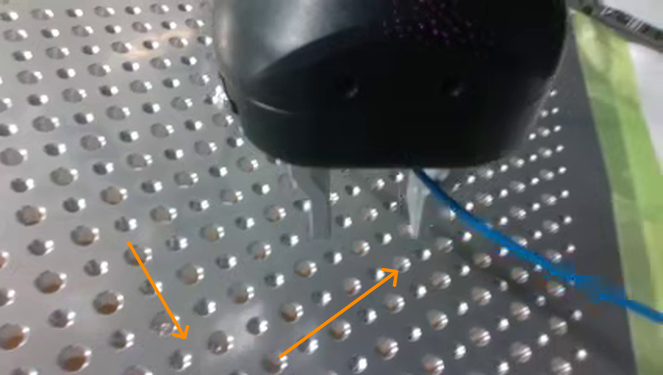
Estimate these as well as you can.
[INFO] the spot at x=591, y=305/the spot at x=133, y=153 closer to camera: spot at x=133, y=153
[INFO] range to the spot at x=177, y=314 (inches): 6.6
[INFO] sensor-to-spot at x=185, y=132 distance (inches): 8.5
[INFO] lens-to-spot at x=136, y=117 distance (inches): 8.3
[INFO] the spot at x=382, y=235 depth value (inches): 8.5
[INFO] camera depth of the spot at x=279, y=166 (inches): 8.7
